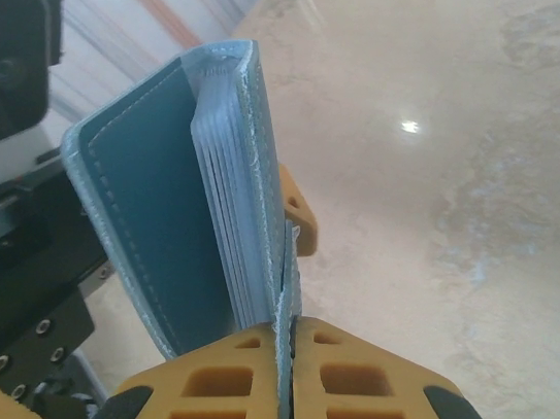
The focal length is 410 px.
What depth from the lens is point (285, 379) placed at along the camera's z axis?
0.072 m

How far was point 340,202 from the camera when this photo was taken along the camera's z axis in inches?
16.54

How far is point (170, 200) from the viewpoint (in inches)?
3.68

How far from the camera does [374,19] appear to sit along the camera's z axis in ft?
1.717

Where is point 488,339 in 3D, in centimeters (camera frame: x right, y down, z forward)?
(15.2, 9.5, 29.6)

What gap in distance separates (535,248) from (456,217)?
0.064 m

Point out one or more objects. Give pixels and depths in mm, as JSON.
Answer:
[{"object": "card holder", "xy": [155, 208], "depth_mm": 89}]

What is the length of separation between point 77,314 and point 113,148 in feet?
0.340

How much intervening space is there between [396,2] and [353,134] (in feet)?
0.684

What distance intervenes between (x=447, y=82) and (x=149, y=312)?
0.415 m

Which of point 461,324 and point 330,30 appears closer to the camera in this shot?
point 461,324

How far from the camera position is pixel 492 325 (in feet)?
0.978

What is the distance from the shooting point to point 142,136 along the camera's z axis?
0.084m

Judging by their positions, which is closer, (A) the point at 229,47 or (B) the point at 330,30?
(A) the point at 229,47

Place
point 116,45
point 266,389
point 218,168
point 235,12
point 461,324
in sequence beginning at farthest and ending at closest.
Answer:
point 235,12
point 116,45
point 461,324
point 218,168
point 266,389

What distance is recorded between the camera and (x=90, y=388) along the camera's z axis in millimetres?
476

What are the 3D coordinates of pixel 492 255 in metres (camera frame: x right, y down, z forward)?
(0.168, 0.037, 0.319)

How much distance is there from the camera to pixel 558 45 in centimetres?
36.8
